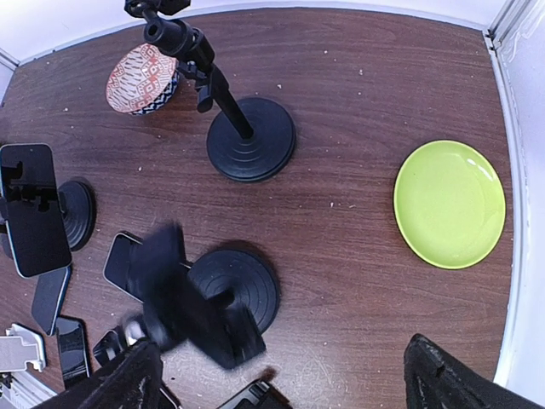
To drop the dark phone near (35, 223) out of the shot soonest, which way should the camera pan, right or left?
right
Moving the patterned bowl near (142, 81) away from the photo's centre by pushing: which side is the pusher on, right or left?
right
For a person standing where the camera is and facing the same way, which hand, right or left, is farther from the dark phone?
right
